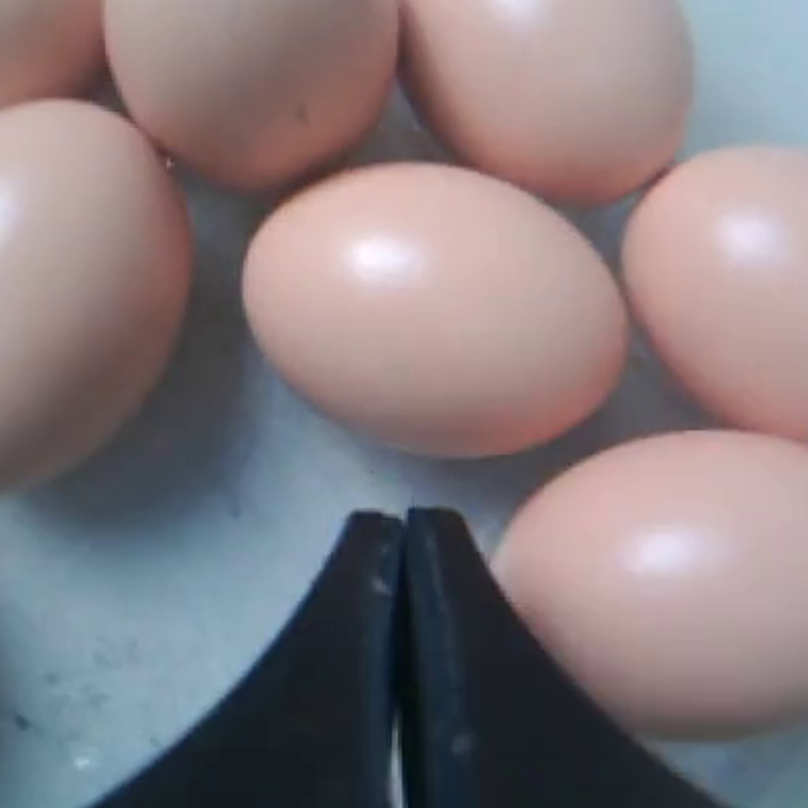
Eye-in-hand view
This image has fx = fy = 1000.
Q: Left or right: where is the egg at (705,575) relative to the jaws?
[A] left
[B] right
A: B
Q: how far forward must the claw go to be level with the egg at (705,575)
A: 6 mm
